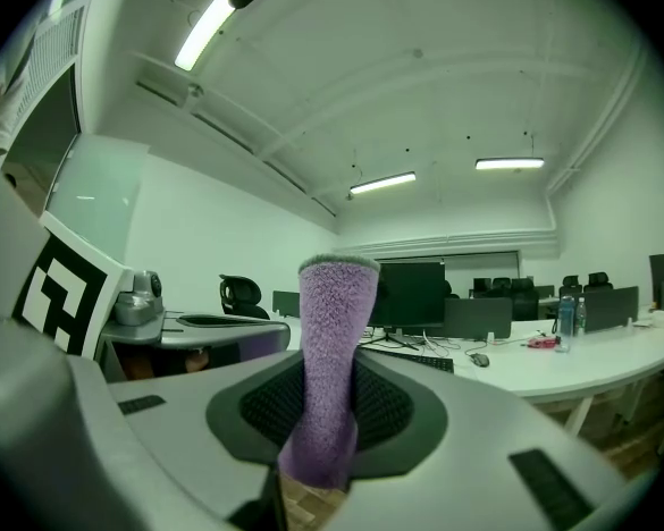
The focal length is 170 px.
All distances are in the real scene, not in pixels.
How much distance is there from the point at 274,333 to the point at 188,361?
65 mm

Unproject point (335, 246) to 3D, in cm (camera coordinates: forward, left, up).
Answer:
(482.7, -9.8, 53.2)

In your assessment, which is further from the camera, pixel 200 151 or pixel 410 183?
pixel 410 183

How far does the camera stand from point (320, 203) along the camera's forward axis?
441.3 cm

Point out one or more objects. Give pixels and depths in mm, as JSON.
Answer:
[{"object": "purple cloth", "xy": [333, 317], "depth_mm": 96}]

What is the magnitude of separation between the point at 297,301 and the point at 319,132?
267.2 centimetres

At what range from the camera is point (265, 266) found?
2831 millimetres

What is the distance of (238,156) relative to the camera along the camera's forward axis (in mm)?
2483

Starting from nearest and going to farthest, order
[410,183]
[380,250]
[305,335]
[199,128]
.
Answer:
[305,335], [199,128], [410,183], [380,250]

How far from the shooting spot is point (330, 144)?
8.733 feet

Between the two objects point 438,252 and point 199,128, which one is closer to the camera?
point 199,128

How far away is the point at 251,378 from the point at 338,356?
0.047 meters

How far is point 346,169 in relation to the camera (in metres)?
3.287

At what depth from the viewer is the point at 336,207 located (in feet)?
15.744

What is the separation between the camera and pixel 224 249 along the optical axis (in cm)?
224.5

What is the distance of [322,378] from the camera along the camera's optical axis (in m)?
0.086

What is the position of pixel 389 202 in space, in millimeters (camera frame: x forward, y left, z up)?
(4042, -1452, 1578)

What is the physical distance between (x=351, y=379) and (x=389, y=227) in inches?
169.89
